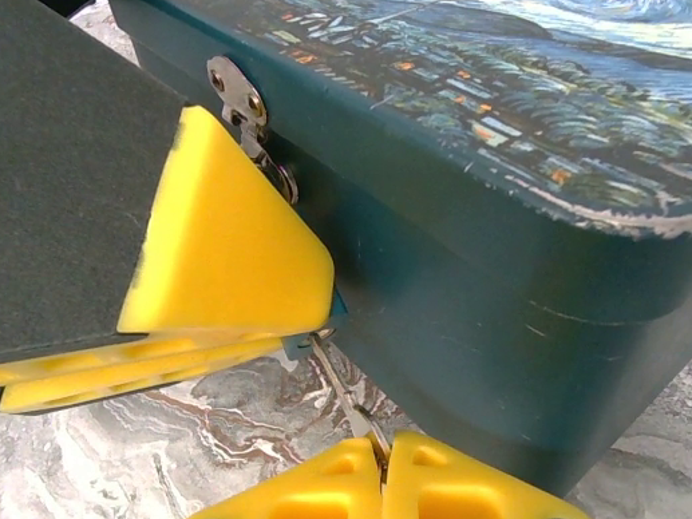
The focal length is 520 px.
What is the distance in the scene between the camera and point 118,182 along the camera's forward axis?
7.2 centimetres

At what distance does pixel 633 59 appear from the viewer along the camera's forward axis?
8.3 centimetres

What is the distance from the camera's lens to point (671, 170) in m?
0.059

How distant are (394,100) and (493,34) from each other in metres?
0.031

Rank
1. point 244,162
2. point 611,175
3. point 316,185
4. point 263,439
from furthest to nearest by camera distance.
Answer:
point 263,439
point 316,185
point 244,162
point 611,175

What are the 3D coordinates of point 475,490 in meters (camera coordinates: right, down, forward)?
(0.018, 0.032, 0.070)

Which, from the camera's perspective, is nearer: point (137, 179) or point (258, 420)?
point (137, 179)

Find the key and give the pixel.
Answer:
(347, 404)

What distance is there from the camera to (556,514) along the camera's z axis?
6.3 centimetres

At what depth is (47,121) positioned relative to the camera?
0.234 ft

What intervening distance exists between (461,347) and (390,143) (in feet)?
0.130

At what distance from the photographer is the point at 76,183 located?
0.231ft

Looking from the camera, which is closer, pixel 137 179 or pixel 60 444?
pixel 137 179

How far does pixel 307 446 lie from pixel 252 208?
0.340 ft

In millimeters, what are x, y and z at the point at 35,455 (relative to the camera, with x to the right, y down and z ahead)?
(-109, 69, 188)

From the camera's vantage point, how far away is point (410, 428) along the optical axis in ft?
0.508

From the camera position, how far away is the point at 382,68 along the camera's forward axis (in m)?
0.088

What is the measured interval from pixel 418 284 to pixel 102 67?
2.39 inches
